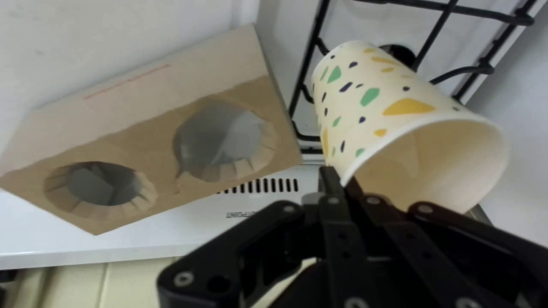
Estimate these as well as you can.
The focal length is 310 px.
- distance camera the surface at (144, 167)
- About 248 mm.
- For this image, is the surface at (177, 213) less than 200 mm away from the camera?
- No.
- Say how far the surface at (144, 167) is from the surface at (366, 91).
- About 177 mm.
